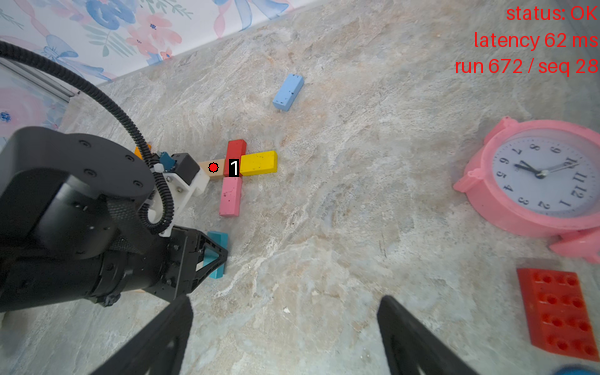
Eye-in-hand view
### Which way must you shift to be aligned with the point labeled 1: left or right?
left

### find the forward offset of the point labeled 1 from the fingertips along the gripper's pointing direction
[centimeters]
28.2

